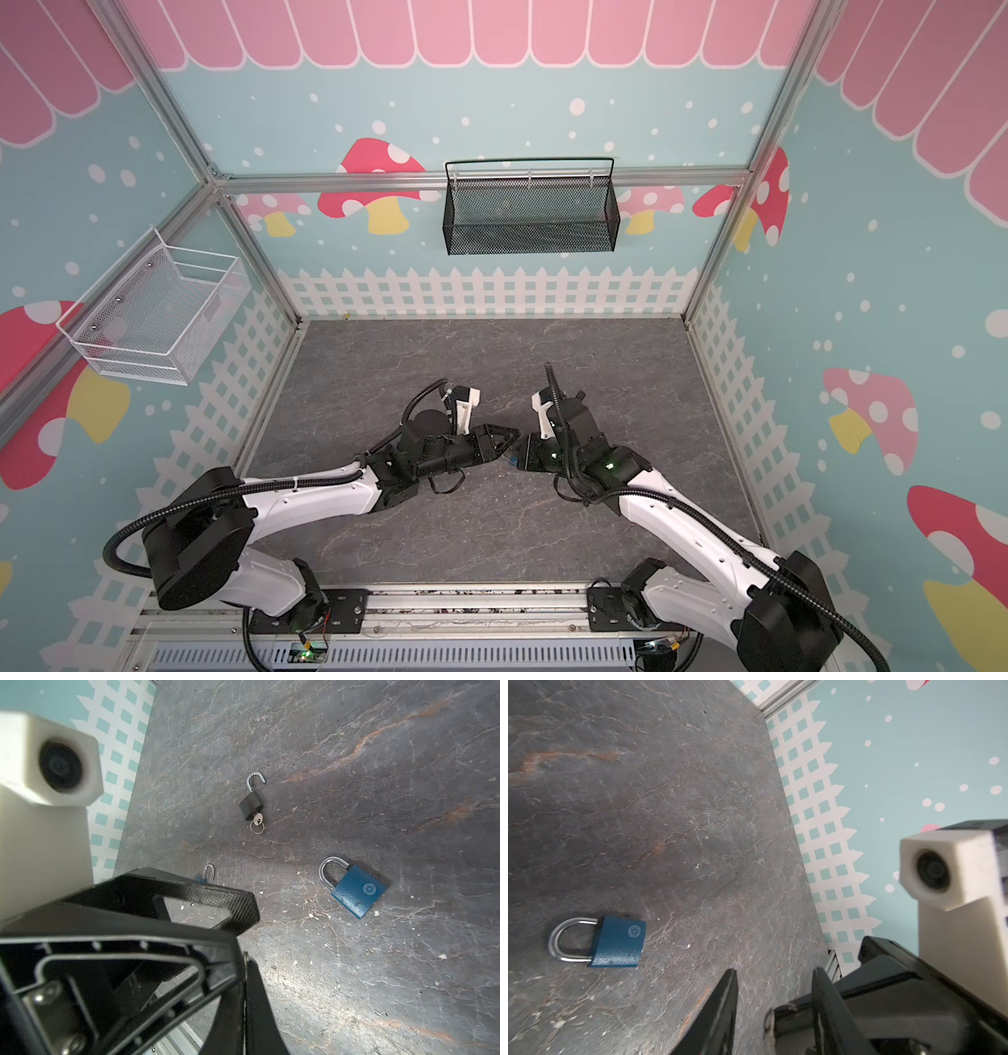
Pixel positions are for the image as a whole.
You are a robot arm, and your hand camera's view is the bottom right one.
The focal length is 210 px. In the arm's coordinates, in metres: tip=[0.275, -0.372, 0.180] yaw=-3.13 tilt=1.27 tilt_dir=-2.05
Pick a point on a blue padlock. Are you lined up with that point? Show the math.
Blue padlock: pixel (617, 942)
Spot straight below the gripper: (600, 990)
Gap right in the image: about -0.006 m, after correcting for the viewing angle (in raw pixels, the point is right of the landing spot)
Gap up in the image: about 0.031 m
Image right, in the arm's axes = (cos(yaw), sin(yaw)) = (cos(-3.13), sin(-3.13)) = (-1.000, -0.012)
Image up, in the arm's axes = (-sin(yaw), cos(yaw)) = (0.012, -1.000)
Move = gap right * image right + gap up * image up = -0.006 * (-1.000, -0.012) + 0.031 * (0.012, -1.000) = (0.006, -0.031) m
Goal = tip + move = (0.275, -0.372) + (0.006, -0.031) = (0.281, -0.403) m
Length of the move = sqrt(0.006^2 + (-0.031)^2) = 0.032 m
Lined up (within 0.02 m)? 0.032 >= 0.02, so no
